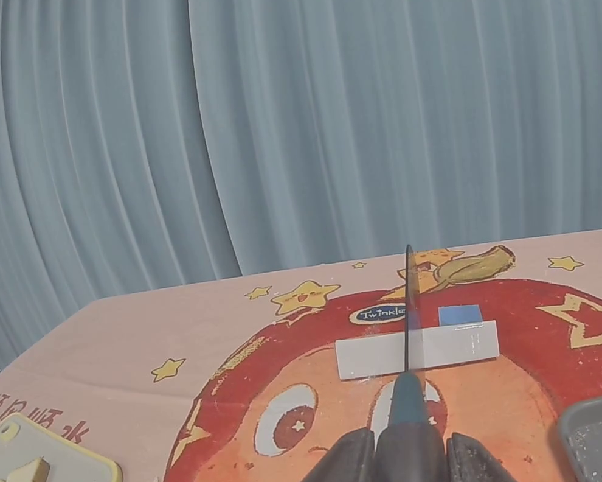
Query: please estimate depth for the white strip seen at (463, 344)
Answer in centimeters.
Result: 18.5 cm.
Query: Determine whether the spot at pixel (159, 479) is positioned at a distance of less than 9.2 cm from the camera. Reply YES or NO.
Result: NO.
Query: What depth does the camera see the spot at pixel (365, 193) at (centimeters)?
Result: 90.4 cm.
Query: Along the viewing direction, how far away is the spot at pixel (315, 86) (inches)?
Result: 35.3 in.
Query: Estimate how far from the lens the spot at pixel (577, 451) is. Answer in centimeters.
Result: 8.7 cm.
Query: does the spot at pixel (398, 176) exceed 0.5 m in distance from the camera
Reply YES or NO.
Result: YES.
